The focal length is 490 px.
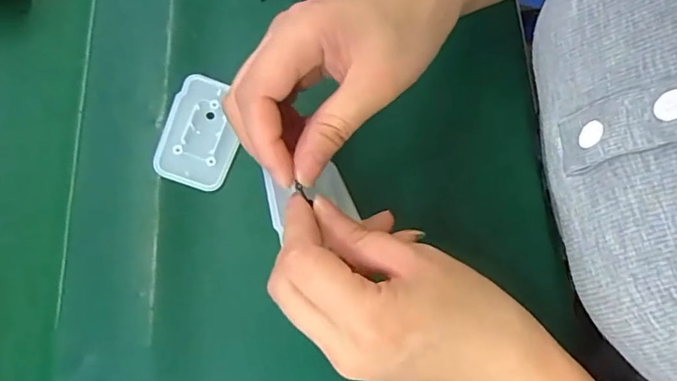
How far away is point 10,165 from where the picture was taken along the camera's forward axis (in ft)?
0.989

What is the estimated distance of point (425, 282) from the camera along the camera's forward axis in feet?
0.638

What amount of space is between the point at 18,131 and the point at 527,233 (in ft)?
1.063

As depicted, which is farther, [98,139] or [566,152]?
[98,139]

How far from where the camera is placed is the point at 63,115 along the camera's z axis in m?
0.312

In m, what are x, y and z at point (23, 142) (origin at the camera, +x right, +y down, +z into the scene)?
(-0.196, -0.030, 0.306)

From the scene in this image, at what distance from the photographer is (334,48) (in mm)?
217

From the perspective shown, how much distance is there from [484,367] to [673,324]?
0.227ft

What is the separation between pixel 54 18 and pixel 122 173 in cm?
13.2

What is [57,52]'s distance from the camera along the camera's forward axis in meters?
0.331

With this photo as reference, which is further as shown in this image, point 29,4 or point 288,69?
point 29,4

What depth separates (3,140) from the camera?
12.05 inches

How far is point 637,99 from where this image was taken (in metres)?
0.185

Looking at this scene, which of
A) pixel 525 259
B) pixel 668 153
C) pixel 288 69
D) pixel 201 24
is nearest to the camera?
pixel 668 153

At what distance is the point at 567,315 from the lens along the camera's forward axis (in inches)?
11.10

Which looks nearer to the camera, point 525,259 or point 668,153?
point 668,153

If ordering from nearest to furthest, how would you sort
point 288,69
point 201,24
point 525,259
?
point 288,69, point 525,259, point 201,24

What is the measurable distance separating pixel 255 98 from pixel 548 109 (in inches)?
5.27

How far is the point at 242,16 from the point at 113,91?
0.100m

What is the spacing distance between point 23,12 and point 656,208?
0.393 metres

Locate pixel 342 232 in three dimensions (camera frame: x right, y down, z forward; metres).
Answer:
(0.002, 0.019, 0.221)

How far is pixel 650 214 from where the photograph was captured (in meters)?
0.181

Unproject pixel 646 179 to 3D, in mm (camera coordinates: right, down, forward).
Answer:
(115, -4, 183)
